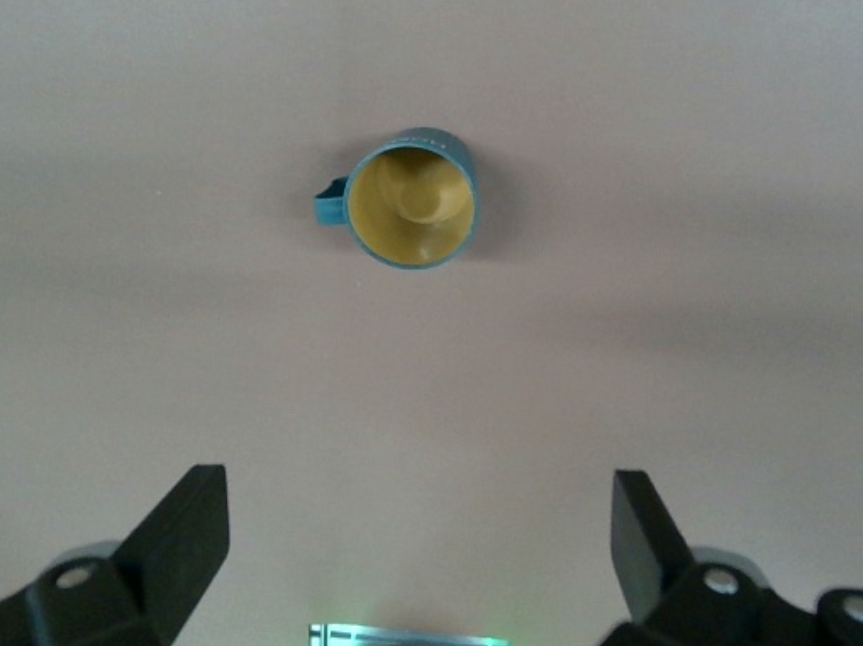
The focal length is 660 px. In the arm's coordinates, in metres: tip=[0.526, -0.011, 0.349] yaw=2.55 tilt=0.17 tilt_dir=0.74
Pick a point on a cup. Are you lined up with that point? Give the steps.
Cup: at (406, 204)
Spot straight below the gripper: (463, 220)
Error right in the image ~ -0.047 m
Error up in the image ~ -0.004 m
Image right, in the arm's axes = (cos(yaw), sin(yaw)) = (cos(2.55), sin(2.55)) = (-0.830, 0.558)
Image up, in the arm's axes = (-sin(yaw), cos(yaw)) = (-0.558, -0.830)
Move = error right * image right + error up * image up = -0.047 * (-0.830, 0.558) + (-0.004) * (-0.558, -0.830) = (0.041, -0.023) m
Target = tip + move = (0.526, -0.011) + (0.041, -0.023) = (0.567, -0.034) m
Length of the move = sqrt(0.041**2 + (-0.023)**2) = 0.047 m
Lined up (within 0.02 m)? 0.047 >= 0.02, so no
